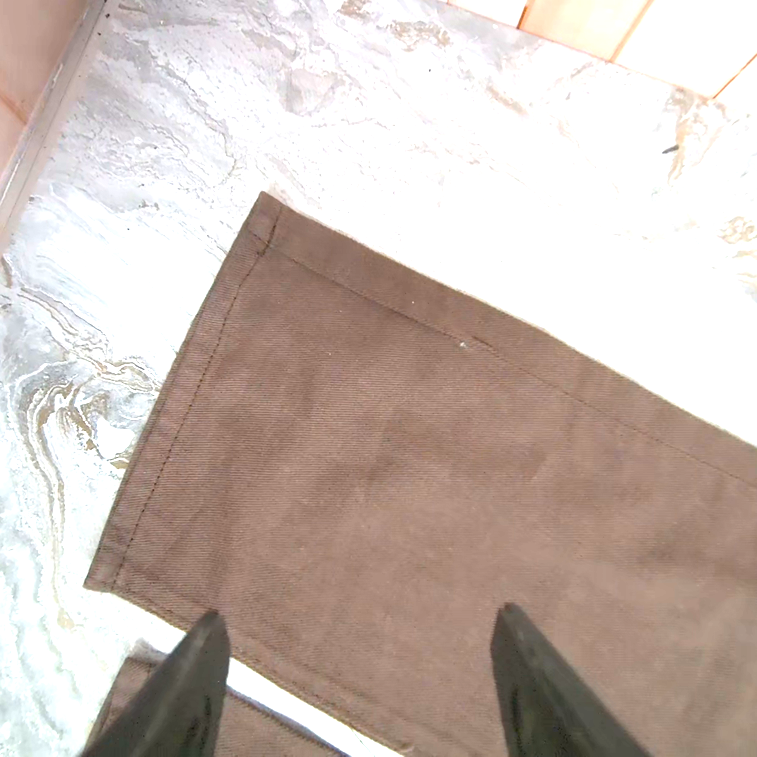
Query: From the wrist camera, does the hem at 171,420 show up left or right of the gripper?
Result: left
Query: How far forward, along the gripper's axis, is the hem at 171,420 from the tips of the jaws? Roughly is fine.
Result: 6 inches
